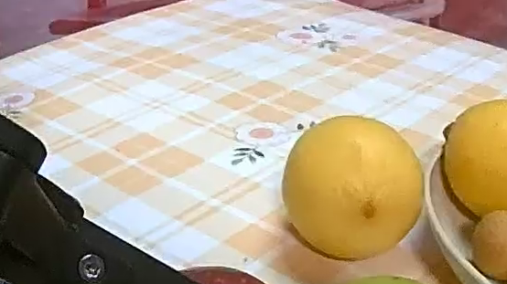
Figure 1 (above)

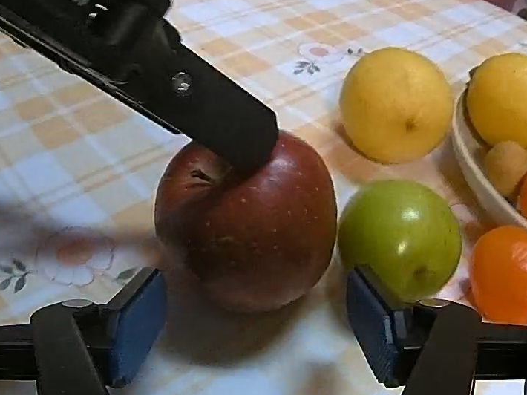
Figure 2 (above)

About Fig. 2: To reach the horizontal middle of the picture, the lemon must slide left.
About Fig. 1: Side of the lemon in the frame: right.
